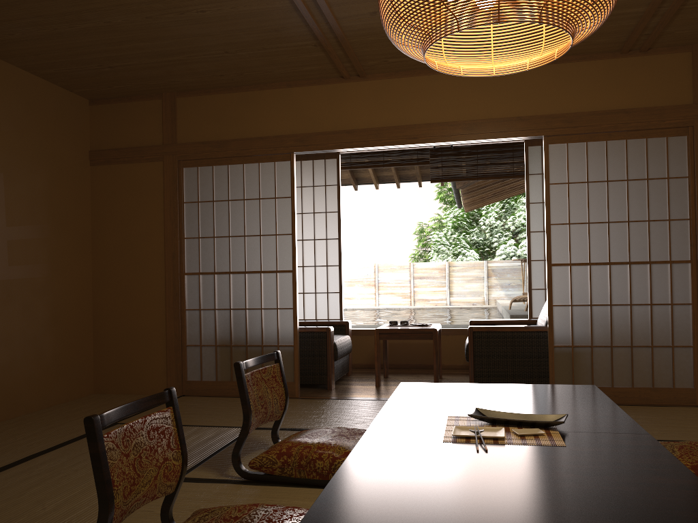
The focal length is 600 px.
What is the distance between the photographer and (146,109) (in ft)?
16.5

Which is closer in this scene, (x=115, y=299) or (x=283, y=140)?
(x=283, y=140)

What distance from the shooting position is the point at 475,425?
89.7 inches

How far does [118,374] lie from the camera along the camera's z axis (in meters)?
5.08

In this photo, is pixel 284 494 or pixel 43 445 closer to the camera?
pixel 284 494

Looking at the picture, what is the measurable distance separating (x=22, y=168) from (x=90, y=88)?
91 centimetres

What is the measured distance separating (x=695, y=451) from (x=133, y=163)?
444 cm

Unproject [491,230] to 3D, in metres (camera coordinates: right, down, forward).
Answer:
(3.94, -1.19, 16.74)

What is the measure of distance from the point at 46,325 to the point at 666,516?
440 centimetres

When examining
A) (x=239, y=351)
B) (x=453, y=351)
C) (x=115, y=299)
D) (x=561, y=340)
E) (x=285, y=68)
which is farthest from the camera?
(x=239, y=351)

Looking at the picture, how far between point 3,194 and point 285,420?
8.20ft

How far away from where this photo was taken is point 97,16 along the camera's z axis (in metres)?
3.56

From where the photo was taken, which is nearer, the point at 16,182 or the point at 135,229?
the point at 16,182

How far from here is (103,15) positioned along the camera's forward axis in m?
3.54

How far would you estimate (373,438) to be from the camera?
6.95ft

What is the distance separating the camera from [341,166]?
6511 mm

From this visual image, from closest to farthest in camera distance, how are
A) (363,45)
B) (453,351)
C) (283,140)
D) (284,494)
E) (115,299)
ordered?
(284,494) < (363,45) < (283,140) < (115,299) < (453,351)

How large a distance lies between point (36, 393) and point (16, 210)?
135 cm

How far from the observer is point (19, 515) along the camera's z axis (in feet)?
7.93

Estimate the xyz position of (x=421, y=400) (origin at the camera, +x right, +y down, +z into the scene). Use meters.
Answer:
(0.33, 0.58, 2.77)

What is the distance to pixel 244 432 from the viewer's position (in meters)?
2.80

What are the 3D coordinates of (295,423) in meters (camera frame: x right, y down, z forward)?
(-0.34, 0.97, 3.89)

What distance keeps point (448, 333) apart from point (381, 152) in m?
2.03
